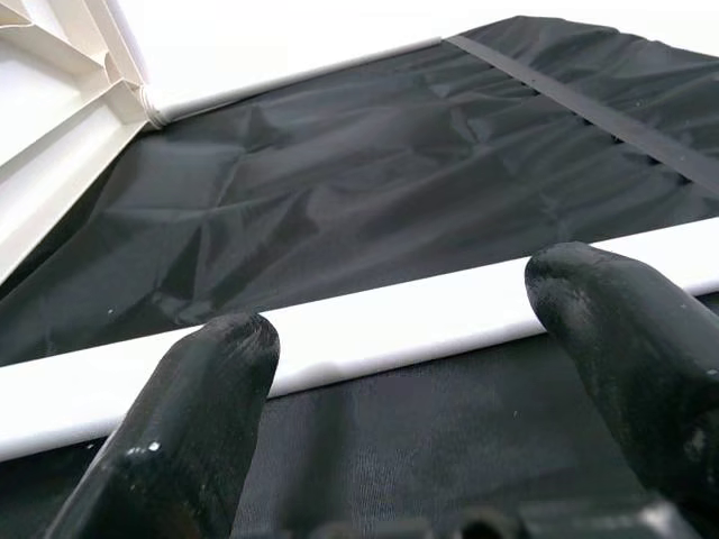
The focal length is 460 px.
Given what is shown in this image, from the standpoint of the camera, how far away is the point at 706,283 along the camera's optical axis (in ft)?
0.480

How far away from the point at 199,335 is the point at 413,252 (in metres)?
0.162

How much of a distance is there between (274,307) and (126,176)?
0.272 meters

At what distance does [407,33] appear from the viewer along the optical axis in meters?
0.538

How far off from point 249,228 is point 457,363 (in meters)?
0.172

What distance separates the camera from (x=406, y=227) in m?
0.256

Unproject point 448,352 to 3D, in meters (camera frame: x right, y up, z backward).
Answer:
(0.031, -0.031, -0.159)

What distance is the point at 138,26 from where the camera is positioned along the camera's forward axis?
503mm

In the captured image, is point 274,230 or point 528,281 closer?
point 528,281

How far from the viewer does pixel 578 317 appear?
82mm

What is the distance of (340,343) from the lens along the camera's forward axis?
0.160 m

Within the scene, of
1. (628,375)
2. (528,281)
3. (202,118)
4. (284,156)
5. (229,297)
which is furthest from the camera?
(202,118)

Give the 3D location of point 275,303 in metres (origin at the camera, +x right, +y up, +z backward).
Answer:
(-0.040, -0.019, -0.214)

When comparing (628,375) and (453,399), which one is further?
(453,399)

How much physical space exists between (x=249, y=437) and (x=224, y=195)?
281 mm

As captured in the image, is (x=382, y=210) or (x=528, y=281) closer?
(x=528, y=281)

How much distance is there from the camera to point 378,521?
0.121 m

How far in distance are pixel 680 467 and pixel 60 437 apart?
0.533ft

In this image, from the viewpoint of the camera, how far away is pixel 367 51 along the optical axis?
21.36 inches

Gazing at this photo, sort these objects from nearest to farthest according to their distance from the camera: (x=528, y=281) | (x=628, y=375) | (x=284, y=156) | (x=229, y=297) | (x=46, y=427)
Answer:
1. (x=628, y=375)
2. (x=528, y=281)
3. (x=46, y=427)
4. (x=229, y=297)
5. (x=284, y=156)

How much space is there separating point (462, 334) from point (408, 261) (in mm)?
73

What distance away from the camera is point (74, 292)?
0.807ft

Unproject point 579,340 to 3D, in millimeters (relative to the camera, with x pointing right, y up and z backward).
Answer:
(40, -14, -83)
